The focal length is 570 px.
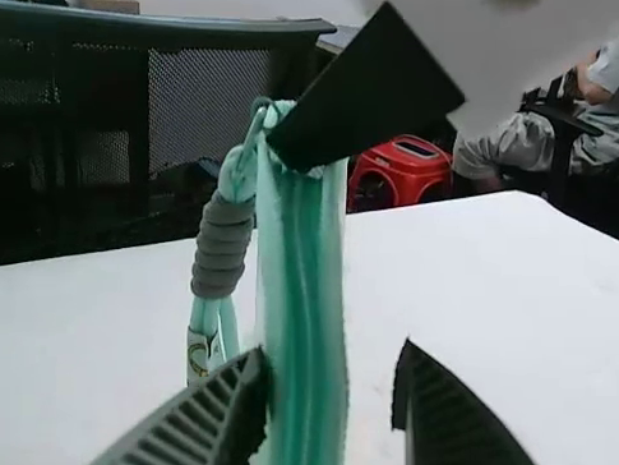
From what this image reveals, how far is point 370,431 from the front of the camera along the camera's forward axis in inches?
13.48

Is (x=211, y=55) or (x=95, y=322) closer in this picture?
(x=95, y=322)

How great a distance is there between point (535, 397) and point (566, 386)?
1.06 inches

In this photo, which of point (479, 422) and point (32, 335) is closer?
point (479, 422)

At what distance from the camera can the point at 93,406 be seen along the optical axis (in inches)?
13.96

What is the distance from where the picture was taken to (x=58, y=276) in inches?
19.10

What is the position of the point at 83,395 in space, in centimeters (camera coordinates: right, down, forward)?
(-14.3, 10.3, 36.3)

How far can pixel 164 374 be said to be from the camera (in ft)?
1.25

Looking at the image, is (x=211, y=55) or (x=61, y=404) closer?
(x=61, y=404)

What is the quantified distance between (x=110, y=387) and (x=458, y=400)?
31.4 cm

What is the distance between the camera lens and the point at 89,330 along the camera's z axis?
16.61 inches

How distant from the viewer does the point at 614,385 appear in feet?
1.25

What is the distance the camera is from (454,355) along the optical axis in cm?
40.3

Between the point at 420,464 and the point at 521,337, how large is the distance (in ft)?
1.20

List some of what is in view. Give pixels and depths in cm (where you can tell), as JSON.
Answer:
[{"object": "teal cord", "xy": [222, 245]}, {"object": "pouch", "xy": [301, 322], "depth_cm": 12.5}]

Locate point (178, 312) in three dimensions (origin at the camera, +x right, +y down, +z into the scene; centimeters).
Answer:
(-10.2, 6.2, 44.3)

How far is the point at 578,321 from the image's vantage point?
447 millimetres

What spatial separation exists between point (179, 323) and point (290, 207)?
12.86 inches
